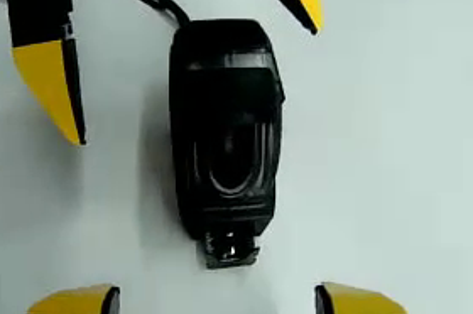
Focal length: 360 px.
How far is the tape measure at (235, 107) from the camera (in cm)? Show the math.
Physical size: about 4.4 cm
Endpoints: (171, 124), (282, 95)
Apparent size = sqrt((282 - 171)^2 + (124 - 95)^2) = 115 px
Distance from the camera = focal length * physical size / apparent size = 360 * 4.4 / 115 = 13.8 cm
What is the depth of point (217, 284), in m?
0.158
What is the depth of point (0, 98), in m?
0.233
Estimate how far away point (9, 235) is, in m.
0.171
